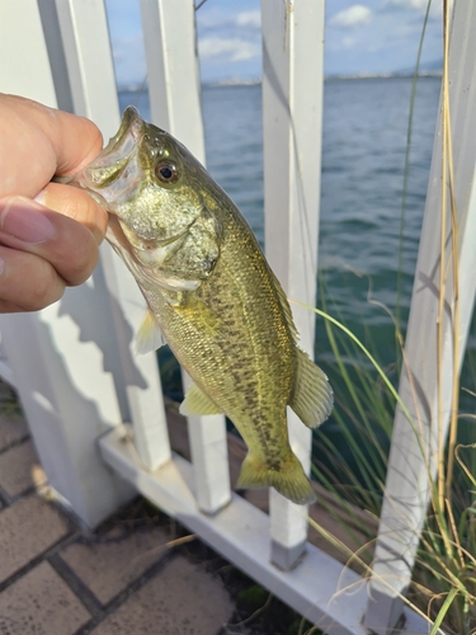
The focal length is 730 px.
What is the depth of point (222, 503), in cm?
88.3
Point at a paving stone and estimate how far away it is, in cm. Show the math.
Location: (114, 559)
Edges: (75, 573), (169, 539)
Size in pixels = √((169 - 75)² + (573 - 539)²) = 100 px
Actual size ≈ 13.0 cm
Depth = focal length × actual size / size in pixels = 730 × 13.0 / 100 = 94.9 cm
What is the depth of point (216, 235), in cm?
49.5
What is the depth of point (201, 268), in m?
0.50
